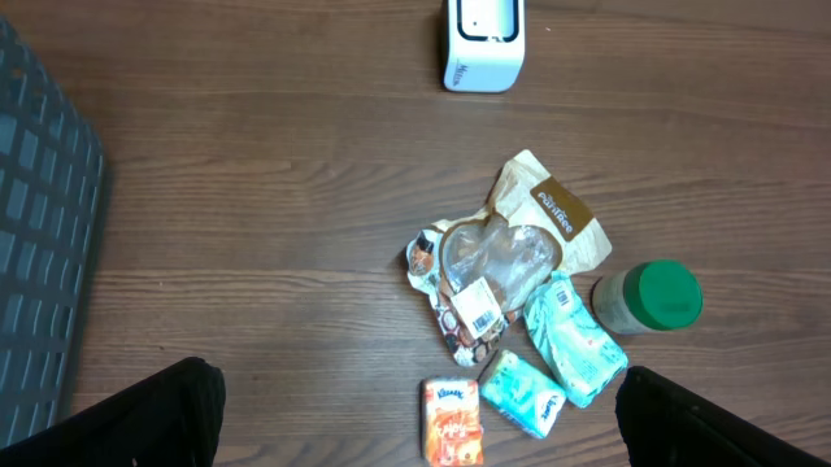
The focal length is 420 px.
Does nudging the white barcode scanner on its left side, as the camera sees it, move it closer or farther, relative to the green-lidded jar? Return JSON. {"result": "closer"}
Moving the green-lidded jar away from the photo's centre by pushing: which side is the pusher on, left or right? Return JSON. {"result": "left"}
